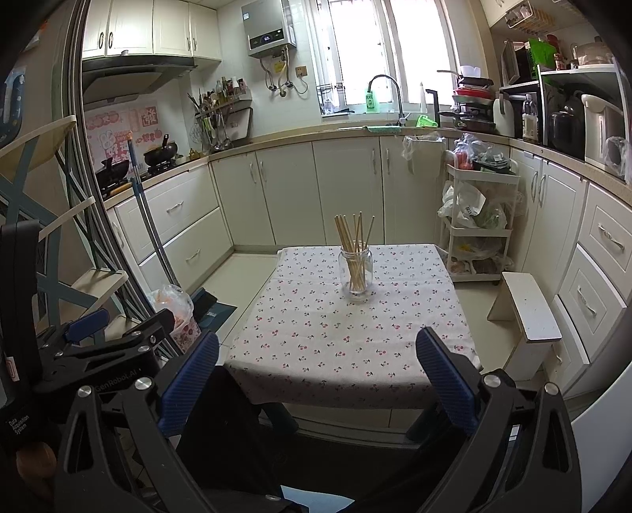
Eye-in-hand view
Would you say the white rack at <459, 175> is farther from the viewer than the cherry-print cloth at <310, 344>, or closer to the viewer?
farther
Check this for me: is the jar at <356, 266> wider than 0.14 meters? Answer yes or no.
no
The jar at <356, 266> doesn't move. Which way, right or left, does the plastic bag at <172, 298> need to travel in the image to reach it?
right
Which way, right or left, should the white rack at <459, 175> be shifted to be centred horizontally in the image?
left
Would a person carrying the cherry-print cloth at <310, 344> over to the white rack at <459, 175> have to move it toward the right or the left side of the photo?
right
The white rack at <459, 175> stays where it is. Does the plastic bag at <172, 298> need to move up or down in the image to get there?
up
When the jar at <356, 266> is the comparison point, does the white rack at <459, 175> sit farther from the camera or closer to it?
farther
